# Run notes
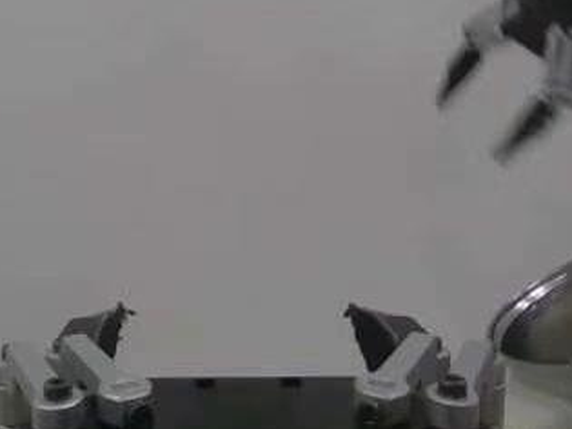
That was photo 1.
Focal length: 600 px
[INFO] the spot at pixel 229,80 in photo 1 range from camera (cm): 69
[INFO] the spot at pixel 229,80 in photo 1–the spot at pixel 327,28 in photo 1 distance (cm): 13
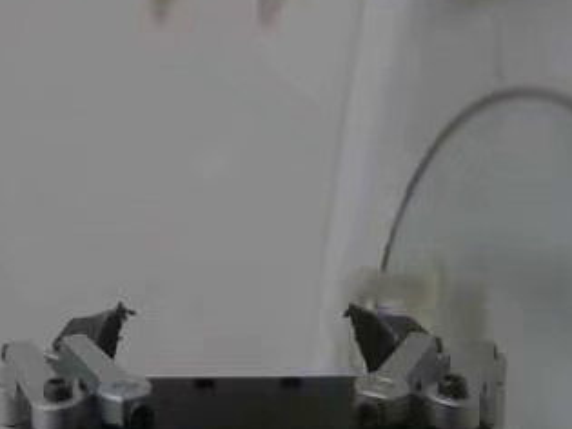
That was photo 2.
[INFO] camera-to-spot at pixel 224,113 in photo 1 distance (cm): 69
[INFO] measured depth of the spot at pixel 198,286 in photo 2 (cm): 62
